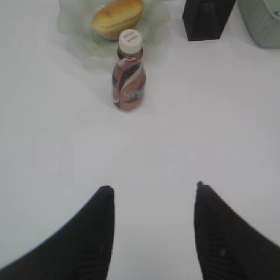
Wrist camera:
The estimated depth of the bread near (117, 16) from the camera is 53.6 cm.
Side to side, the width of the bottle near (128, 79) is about 5.0 cm.
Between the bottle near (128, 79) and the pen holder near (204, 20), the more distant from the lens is the pen holder.
